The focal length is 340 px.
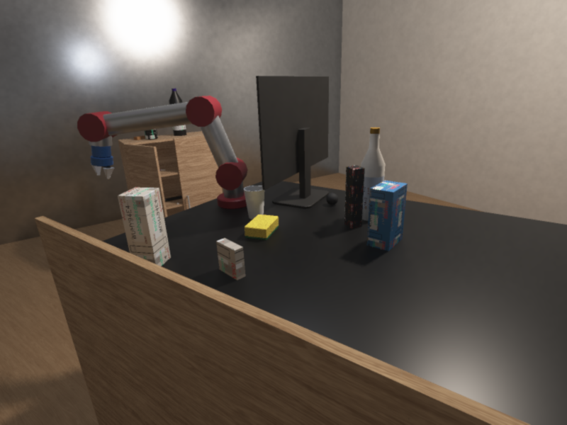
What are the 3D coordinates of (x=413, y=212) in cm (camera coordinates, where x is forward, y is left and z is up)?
(119.9, -45.8, -0.1)

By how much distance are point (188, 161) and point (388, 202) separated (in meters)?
1.75

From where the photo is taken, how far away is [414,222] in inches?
43.89

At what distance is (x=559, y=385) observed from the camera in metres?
0.51

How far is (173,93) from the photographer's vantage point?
2288mm

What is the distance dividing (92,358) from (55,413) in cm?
70.0

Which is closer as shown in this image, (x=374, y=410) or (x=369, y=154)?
(x=374, y=410)

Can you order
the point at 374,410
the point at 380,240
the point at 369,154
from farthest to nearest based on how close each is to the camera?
the point at 369,154
the point at 380,240
the point at 374,410

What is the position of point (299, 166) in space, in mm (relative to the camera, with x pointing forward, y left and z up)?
(1323, -62, 178)

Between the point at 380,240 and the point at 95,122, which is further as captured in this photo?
the point at 95,122

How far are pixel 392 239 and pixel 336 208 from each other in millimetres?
357

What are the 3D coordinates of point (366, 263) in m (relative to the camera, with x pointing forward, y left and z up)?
(0.873, -0.214, -0.132)

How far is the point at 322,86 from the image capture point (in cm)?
142.2

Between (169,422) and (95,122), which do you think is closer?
(169,422)

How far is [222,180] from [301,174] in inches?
12.07

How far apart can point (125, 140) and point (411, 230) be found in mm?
1933

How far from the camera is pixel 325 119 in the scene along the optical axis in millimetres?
1498

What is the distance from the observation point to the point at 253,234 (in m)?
1.03

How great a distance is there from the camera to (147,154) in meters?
1.99

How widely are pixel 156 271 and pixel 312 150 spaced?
0.95 m

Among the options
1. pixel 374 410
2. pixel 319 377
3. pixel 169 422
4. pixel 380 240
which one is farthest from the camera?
pixel 380 240

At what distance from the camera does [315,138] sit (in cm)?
142.6

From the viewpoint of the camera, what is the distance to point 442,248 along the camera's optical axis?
0.94m
